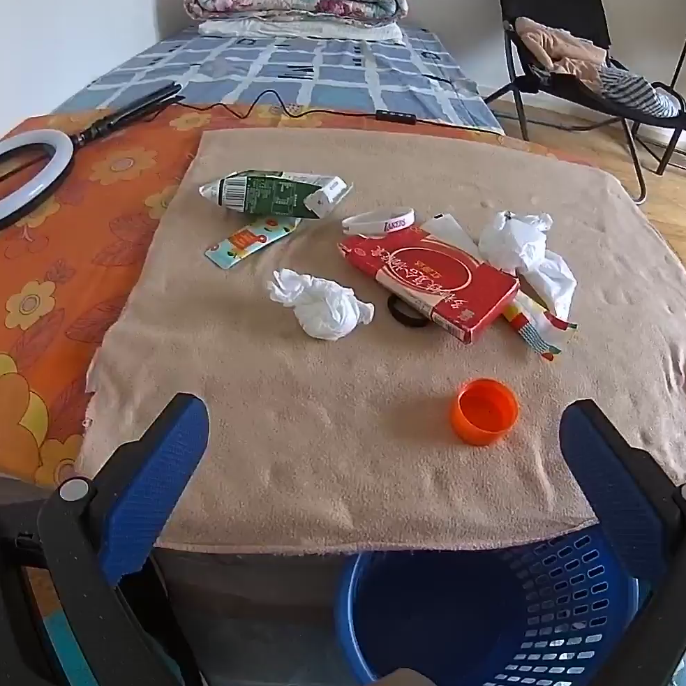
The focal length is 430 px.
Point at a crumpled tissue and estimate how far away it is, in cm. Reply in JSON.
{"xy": [321, 304], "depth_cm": 32.4}
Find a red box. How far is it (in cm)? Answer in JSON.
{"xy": [428, 282], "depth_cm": 35.9}
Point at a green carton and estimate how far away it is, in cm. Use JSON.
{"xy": [273, 196], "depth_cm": 40.2}
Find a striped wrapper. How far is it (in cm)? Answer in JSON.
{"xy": [539, 331], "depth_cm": 36.0}
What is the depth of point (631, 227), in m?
0.557
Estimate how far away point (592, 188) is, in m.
0.614
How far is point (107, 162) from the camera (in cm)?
50.6
